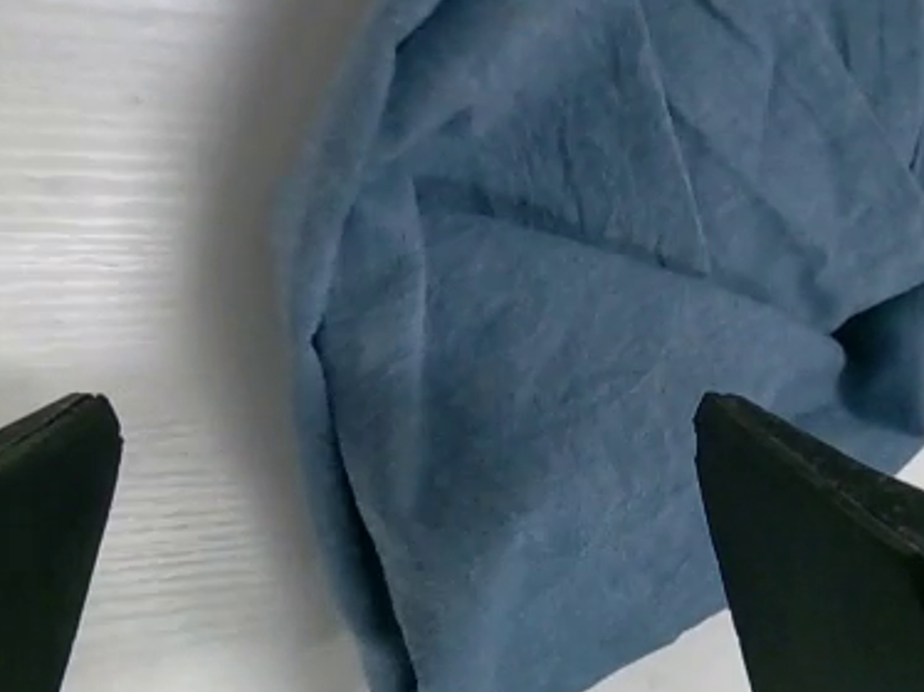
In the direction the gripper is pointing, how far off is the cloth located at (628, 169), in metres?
0.073
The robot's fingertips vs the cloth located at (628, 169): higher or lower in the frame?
lower
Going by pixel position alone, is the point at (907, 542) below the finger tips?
yes
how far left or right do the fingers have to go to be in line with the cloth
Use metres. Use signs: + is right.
+0.047
